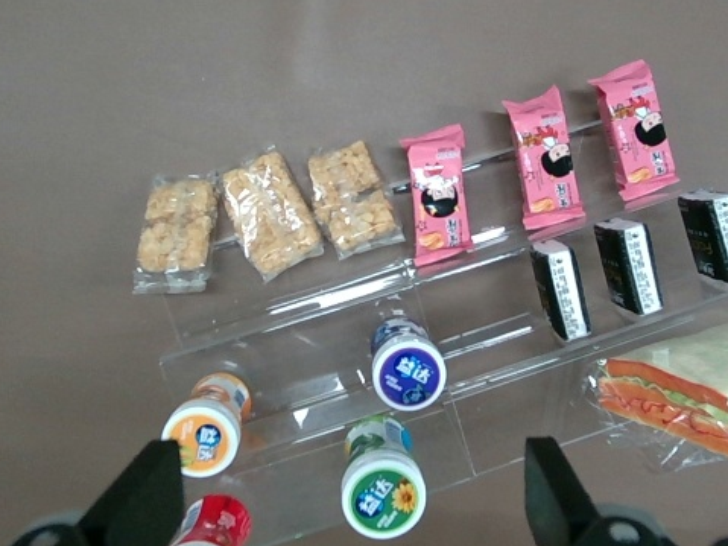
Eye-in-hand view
Input: What is the green gum near 383,482's position relative to the fingertips, in the tool frame? Report lengths in centimeters.
Output: right by 0.1 cm, down by 12.9 cm, forward by 20.7 cm
